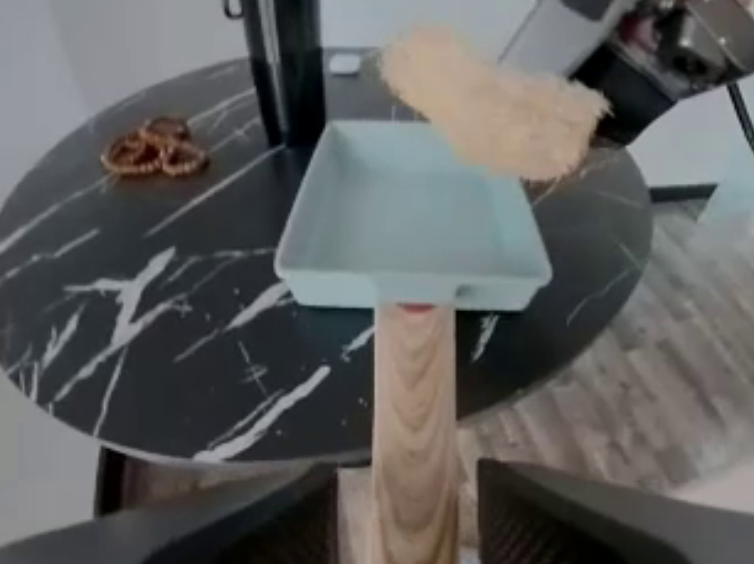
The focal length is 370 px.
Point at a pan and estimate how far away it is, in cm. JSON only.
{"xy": [412, 208], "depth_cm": 30.2}
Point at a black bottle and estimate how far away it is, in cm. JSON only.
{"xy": [284, 23], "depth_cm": 29.3}
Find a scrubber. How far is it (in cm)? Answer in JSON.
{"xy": [486, 104], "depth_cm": 13.0}
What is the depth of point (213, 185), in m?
0.329
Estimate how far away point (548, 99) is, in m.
0.125
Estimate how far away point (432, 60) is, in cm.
13.1
